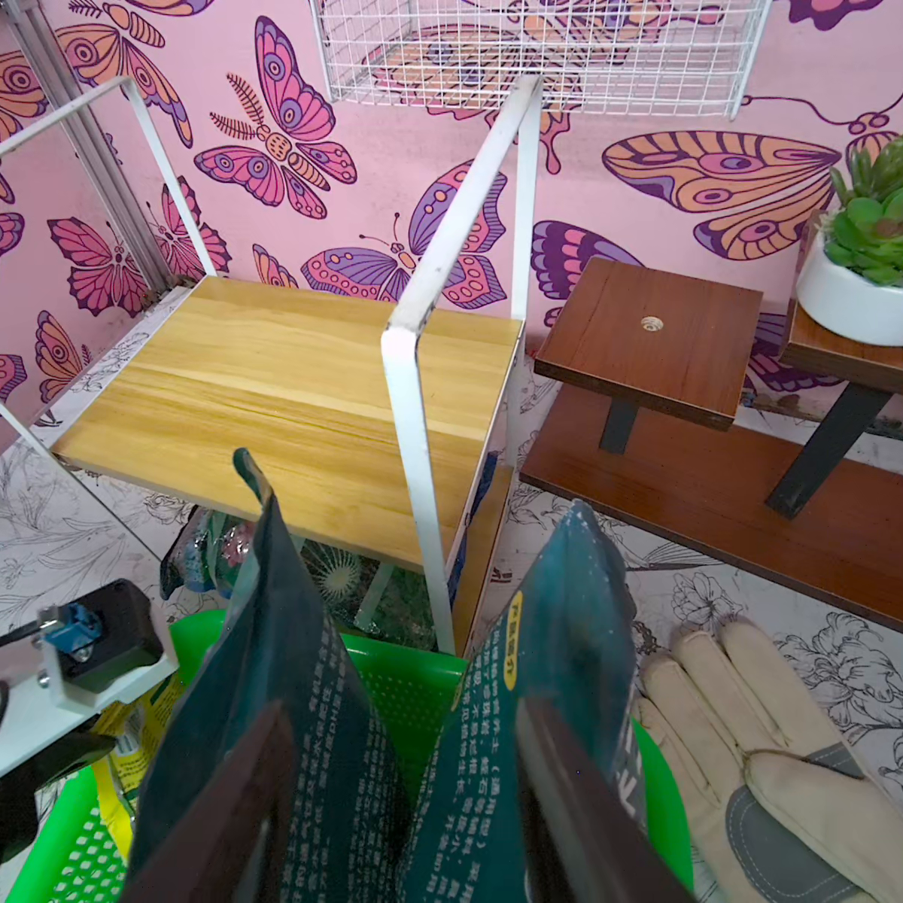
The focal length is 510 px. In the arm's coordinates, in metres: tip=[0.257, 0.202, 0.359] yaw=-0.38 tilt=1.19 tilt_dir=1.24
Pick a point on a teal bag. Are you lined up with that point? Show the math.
Teal bag: at (276, 656)
Where the gripper would land if lowered vertically: (442, 817)
Error right in the image ≈ -0.048 m
Error up in the image ≈ 0.033 m
Image right, in the arm's axes = (cos(yaw), sin(yaw)) = (cos(-0.38), sin(-0.38)) = (0.929, -0.371)
Image up, in the arm's axes = (-sin(yaw), cos(yaw)) = (0.371, 0.929)
Move = error right · image right + error up · image up = -0.048 · (0.929, -0.371) + 0.033 · (0.371, 0.929) = (-0.032, 0.048) m
Goal = tip + move = (0.257, 0.202) + (-0.032, 0.048) = (0.225, 0.250) m
Length of the move = √((-0.032)² + 0.048²) = 0.058 m
Lined up (within 0.02 m)? 0.058 ≥ 0.02, so no
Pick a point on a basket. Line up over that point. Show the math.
Basket: at (75, 870)
Where the gripper would land if lowered vertically: (442, 817)
Error right in the image ≈ -0.238 m
Error up in the image ≈ -0.005 m
Image right, in the arm's axes = (cos(yaw), sin(yaw)) = (cos(-0.38), sin(-0.38)) = (0.929, -0.371)
Image up, in the arm's axes = (-sin(yaw), cos(yaw)) = (0.371, 0.929)
Move = error right · image right + error up · image up = -0.238 · (0.929, -0.371) + (-0.005) · (0.371, 0.929) = (-0.223, 0.084) m
Goal = tip + move = (0.257, 0.202) + (-0.223, 0.084) = (0.034, 0.286) m
Length of the move = √((-0.223)² + 0.084²) = 0.238 m
Lined up before moving (within 0.02 m)? 0.238 ≥ 0.02, so no
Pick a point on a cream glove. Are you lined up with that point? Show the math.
Cream glove: at (798, 829)
Where the gripper would land if lowered vertically: (442, 817)
Error right in the image ≈ 0.224 m
Error up in the image ≈ 0.022 m, ignoring height (the point only appears below the landing spot because of the viewpoint)
Image right, in the arm's axes = (cos(yaw), sin(yaw)) = (cos(-0.38), sin(-0.38)) = (0.929, -0.371)
Image up, in the arm's axes = (-sin(yaw), cos(yaw)) = (0.371, 0.929)
Move = error right · image right + error up · image up = 0.224 · (0.929, -0.371) + 0.022 · (0.371, 0.929) = (0.216, -0.063) m
Goal = tip + move = (0.257, 0.202) + (0.216, -0.063) = (0.473, 0.139) m
Length of the move = √(0.216² + (-0.063)²) = 0.225 m
Lined up (within 0.02 m)? 0.225 ≥ 0.02, so no
